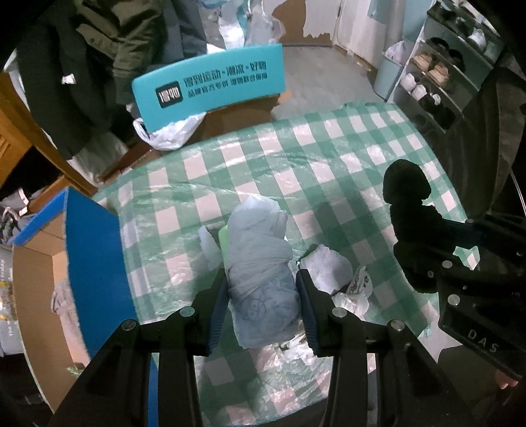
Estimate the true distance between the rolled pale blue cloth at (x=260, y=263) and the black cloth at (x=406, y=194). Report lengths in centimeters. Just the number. 10.4
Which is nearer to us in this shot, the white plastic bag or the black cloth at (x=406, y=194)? black cloth
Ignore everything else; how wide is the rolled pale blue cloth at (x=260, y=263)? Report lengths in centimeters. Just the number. 3.5
